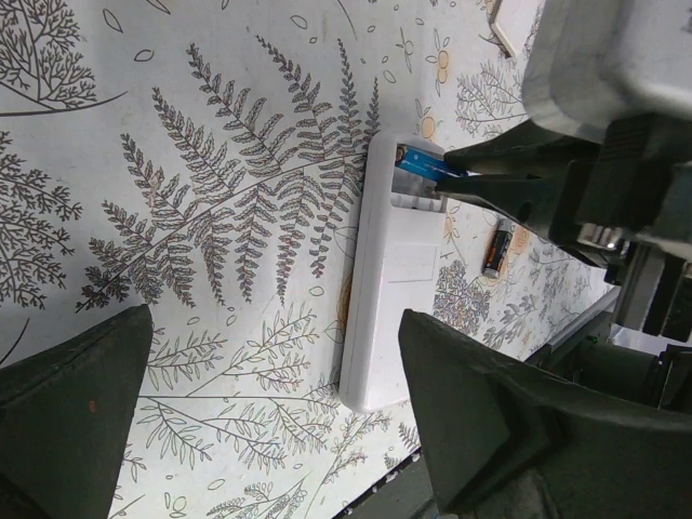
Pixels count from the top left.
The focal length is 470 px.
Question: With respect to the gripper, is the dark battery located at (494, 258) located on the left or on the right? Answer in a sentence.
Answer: To reach the dark battery located at (494, 258), the hand has to go right.

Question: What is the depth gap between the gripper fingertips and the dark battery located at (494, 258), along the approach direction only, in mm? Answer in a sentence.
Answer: Only counting the approach direction, the dark battery located at (494, 258) is forward of the fingertip plane by 122 mm.

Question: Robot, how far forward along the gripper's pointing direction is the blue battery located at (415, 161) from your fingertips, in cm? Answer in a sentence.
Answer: The along-axis distance from the fingertips to the blue battery located at (415, 161) works out to 8.9 cm.

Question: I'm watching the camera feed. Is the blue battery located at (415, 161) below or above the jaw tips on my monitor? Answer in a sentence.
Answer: The blue battery located at (415, 161) appears above the jaw tips in the picture.

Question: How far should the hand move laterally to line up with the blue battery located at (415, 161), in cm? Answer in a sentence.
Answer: In the left-right direction, the blue battery located at (415, 161) is displaced from the claw by 6.2 cm right.

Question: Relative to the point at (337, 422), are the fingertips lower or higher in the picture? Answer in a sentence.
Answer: In the picture, the fingertips appear higher than the point at (337, 422).

